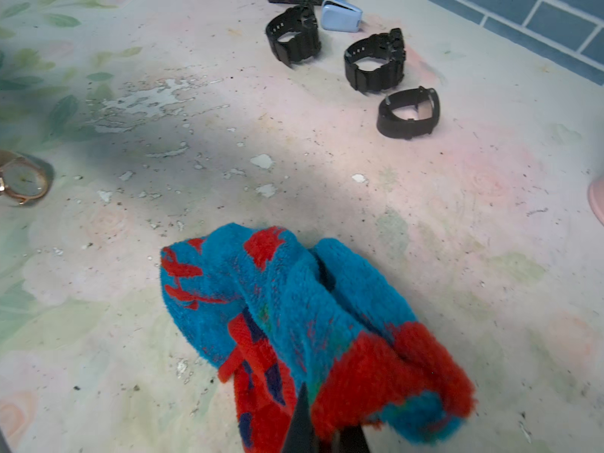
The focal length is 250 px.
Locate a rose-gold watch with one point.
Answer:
(12, 180)

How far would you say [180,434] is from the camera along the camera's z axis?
16.1cm

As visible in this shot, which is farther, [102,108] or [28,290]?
[102,108]

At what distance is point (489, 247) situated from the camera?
228mm

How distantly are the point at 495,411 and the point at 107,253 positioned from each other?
1.035 feet

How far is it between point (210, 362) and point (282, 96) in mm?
276

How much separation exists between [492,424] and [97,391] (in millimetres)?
266

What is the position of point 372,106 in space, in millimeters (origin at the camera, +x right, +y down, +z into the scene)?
(89, -139, 316)

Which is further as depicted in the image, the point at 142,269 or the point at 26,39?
the point at 26,39

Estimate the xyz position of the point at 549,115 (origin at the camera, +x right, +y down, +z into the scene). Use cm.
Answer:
(33.4, -14.0, 32.5)

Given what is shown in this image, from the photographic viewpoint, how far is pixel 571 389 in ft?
0.571

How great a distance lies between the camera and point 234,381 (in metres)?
0.163

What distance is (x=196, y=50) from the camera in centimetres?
35.4

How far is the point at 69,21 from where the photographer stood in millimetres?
370

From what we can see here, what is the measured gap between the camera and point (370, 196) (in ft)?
0.827

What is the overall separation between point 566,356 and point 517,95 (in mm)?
323

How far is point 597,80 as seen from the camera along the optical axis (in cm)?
38.2

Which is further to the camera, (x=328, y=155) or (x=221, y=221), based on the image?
(x=328, y=155)
